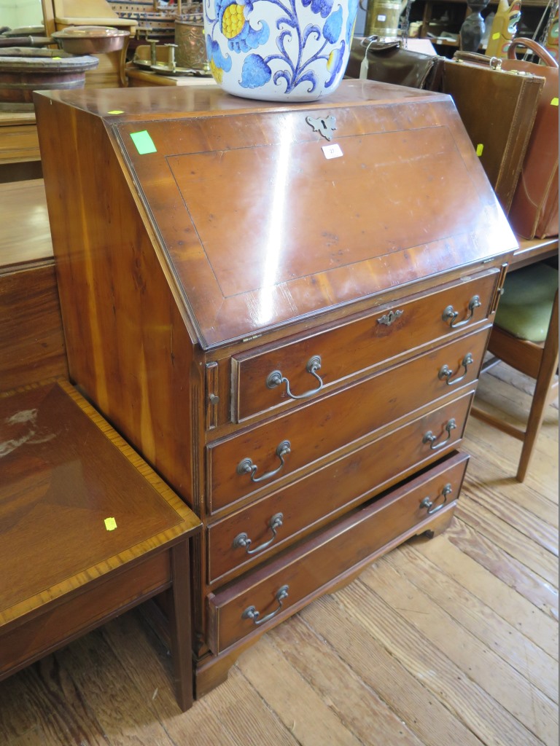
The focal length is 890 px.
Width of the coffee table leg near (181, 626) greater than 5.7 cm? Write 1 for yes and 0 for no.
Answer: 0
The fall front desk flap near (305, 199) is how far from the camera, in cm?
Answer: 167.8 cm or so.
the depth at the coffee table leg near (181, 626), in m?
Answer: The depth is 1.773 m.
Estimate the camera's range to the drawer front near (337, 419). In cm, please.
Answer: 182.6 cm.
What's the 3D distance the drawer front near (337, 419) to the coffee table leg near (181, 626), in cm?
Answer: About 51.6 cm, straight-line.
